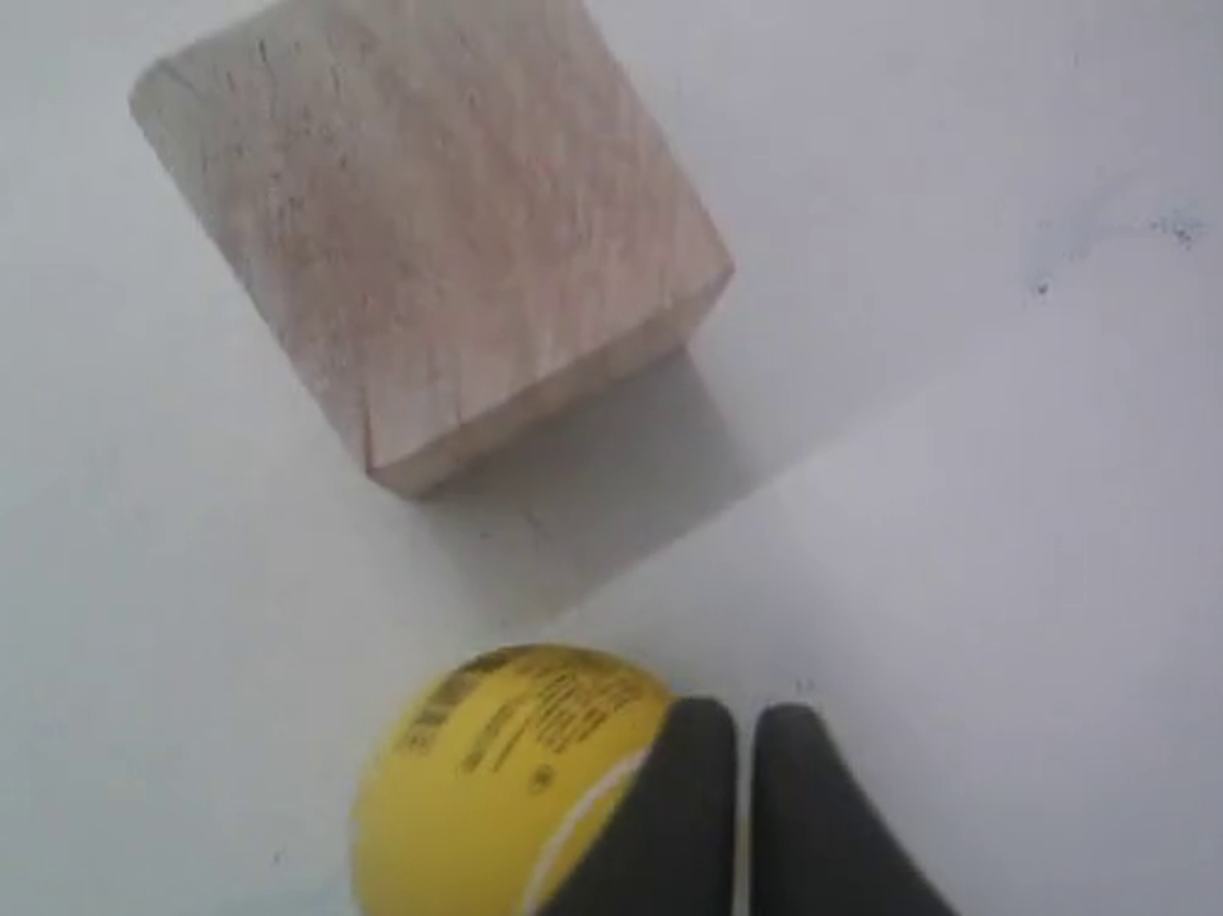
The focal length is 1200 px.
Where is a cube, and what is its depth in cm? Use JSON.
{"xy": [427, 220], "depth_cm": 16.9}
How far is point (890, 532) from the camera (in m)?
0.24
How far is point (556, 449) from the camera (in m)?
0.23
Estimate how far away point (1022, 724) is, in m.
0.24
